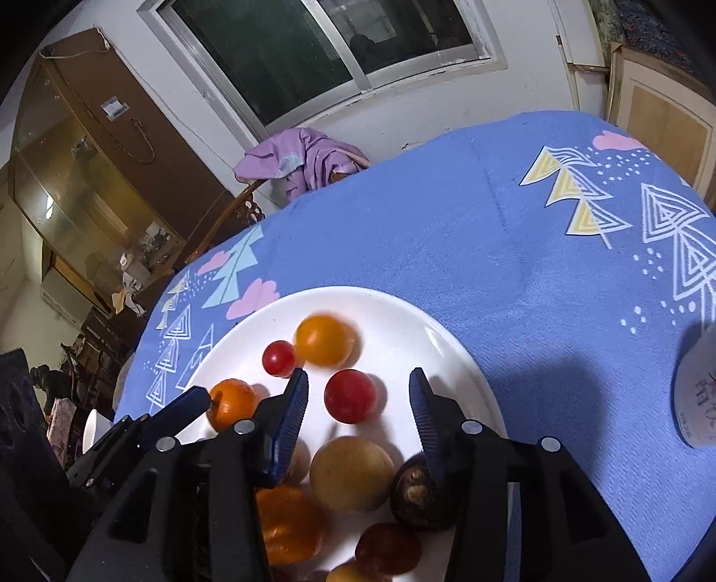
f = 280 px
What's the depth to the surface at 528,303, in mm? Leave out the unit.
152
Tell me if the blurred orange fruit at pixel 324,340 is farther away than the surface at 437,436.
yes
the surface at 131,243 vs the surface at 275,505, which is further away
surface at 131,243
